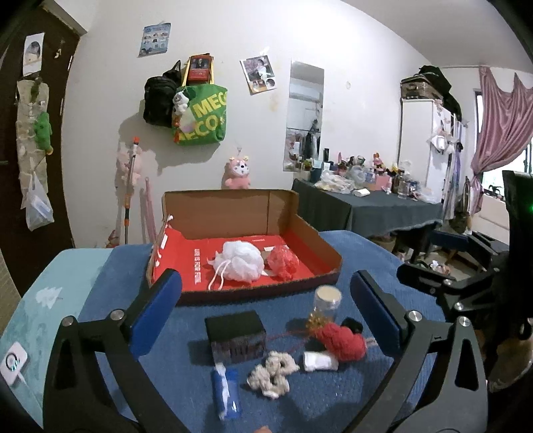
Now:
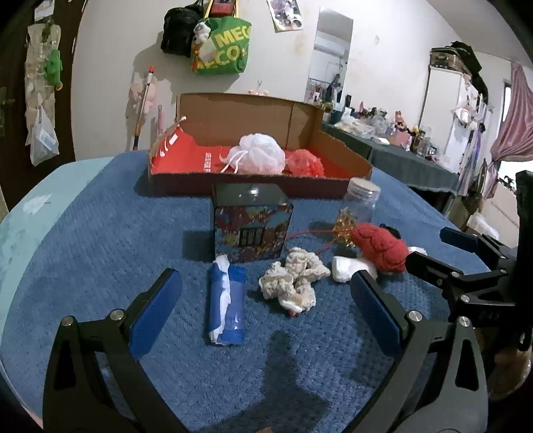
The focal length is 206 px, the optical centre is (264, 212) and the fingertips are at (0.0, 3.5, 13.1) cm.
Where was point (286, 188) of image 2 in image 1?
[266, 292]
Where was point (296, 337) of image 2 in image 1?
[276, 412]
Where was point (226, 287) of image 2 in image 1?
[225, 386]
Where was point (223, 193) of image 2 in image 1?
[213, 328]
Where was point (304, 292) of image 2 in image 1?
[279, 384]
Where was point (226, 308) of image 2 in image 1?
[227, 399]
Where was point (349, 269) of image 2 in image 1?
[315, 363]
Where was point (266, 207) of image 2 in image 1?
[246, 336]
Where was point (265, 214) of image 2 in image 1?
[246, 339]
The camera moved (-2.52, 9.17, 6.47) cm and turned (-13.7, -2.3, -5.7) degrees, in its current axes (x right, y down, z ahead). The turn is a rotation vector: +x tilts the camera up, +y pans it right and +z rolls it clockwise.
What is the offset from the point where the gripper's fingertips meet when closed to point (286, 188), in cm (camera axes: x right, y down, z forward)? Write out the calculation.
Same point in image 1: (266, 292)
Lens distortion: too large to triangulate
Estimated depth: about 30.0 cm
Right of the camera = (x - centre x) * depth / focal length = (286 - 264) * 30.0 / 206 = 3.2 cm
Down from the camera = (y - centre y) * depth / focal length = (188 - 212) * 30.0 / 206 = -3.5 cm
From the fingertips = (right, down, depth) - fingertips = (3.2, -3.5, 30.0) - (0.0, 3.5, 13.1) = (3.2, -7.0, 16.9) cm
Would the fingertips close on that exact spot? no
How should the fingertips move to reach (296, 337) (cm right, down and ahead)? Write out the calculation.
Same point in image 1: (276, 412)
Lens distortion: too large to triangulate
Estimated depth: about 13.5 cm
Right of the camera: about 2.4 cm
Down from the camera: about 9.6 cm
From the fingertips = (right, down, depth) - fingertips = (2.4, 9.6, 13.5) - (0.0, 3.5, 13.1) = (2.4, 6.1, 0.4) cm
Would the fingertips close on that exact spot? no
